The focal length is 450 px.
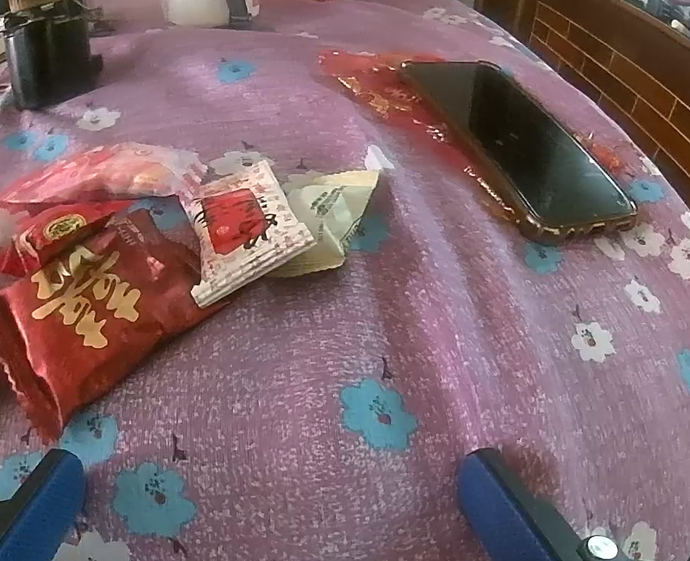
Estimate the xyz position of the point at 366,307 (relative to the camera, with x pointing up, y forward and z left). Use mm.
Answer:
(-8, 144, -7)

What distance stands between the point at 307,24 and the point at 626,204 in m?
0.28

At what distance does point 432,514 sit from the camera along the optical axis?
103 millimetres

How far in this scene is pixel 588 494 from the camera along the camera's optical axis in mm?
111

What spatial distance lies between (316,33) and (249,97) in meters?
0.13

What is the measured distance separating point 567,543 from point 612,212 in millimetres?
172

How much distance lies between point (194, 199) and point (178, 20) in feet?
0.90

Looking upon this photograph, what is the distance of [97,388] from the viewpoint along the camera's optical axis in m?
0.11

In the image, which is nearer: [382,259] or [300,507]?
[300,507]

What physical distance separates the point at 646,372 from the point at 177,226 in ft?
0.63

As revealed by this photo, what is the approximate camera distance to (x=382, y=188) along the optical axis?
0.578 feet

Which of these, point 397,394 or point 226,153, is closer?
point 397,394

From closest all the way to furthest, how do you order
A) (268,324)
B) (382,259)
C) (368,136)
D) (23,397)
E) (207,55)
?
(23,397)
(268,324)
(382,259)
(368,136)
(207,55)

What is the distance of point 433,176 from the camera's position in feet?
0.65

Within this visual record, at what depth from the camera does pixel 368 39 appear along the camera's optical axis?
1.010ft

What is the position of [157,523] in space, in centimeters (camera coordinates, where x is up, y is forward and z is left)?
(-6.0, 9.2, 4.5)

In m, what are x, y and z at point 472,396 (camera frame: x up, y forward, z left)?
(-0.033, 0.127, -0.039)

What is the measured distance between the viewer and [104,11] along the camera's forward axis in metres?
0.32

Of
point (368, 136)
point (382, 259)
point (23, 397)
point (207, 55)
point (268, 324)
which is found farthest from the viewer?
point (207, 55)

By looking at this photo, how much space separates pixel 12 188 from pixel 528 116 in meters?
0.27

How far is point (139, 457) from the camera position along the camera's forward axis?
0.10 metres

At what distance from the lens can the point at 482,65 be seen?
0.907 ft

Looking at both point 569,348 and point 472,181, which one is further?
point 472,181
